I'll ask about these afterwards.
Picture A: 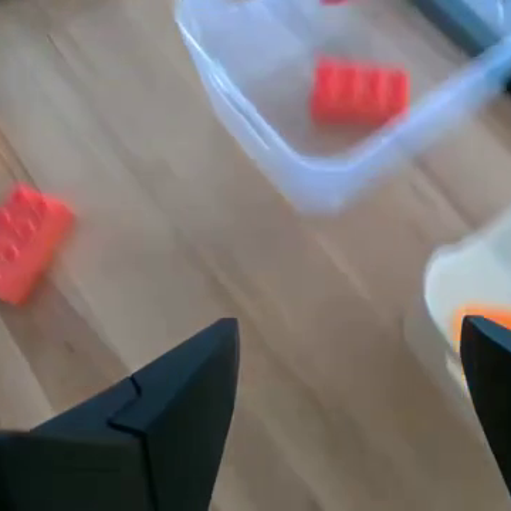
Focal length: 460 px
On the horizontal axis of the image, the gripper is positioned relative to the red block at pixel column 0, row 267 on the right.
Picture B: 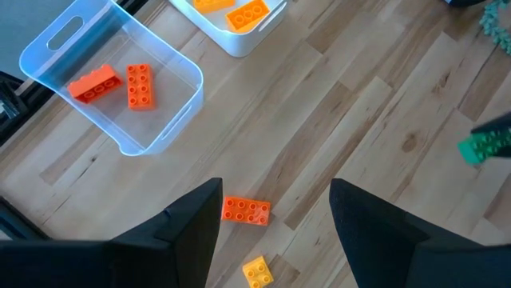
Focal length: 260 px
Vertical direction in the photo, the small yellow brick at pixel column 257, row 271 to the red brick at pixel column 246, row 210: up.
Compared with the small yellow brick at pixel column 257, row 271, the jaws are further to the right in the image.
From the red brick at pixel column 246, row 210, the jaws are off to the right as seen in the photo.
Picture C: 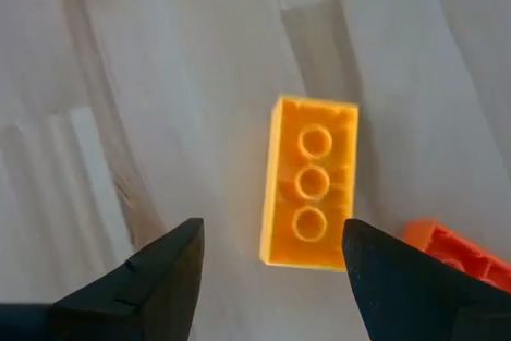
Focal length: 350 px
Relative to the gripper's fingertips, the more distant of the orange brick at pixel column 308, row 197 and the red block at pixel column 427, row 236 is the red block.
